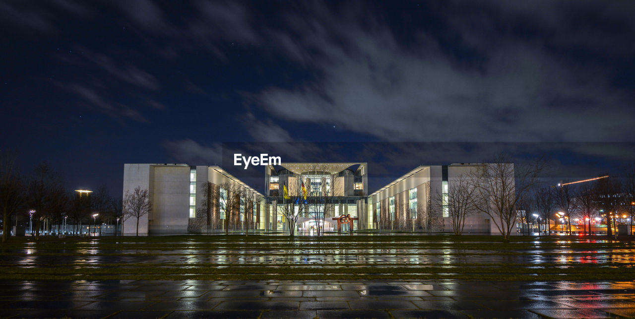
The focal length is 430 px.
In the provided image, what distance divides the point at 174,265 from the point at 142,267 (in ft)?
4.80

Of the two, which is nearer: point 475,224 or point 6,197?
point 6,197

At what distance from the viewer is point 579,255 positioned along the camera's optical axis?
23.7 metres

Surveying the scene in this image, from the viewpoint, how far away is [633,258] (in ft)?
72.5

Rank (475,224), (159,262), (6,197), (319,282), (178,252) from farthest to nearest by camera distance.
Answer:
(475,224), (6,197), (178,252), (159,262), (319,282)

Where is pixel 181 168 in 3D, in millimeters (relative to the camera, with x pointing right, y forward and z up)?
(-24628, 78500, -1711)

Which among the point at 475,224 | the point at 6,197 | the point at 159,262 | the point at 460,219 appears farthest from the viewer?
the point at 475,224

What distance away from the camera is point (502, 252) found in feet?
84.9

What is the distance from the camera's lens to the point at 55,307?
9680 mm

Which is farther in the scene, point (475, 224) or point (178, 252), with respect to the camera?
point (475, 224)

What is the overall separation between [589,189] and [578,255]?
57088 mm

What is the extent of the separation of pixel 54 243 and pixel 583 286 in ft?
129

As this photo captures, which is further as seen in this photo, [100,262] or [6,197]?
[6,197]

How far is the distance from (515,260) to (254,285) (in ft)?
44.8

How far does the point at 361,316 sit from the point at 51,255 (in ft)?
73.2

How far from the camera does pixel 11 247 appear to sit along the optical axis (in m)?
31.6

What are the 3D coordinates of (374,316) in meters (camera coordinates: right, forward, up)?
(1.14, 8.71, -3.17)

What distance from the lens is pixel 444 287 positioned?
12336 mm

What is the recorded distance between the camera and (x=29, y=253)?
2552 centimetres

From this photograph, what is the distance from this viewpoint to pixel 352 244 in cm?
3350

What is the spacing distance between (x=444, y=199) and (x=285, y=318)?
70.3 m

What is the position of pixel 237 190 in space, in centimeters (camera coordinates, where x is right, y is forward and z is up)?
(-1395, 7575, -547)

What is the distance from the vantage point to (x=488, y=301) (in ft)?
33.9
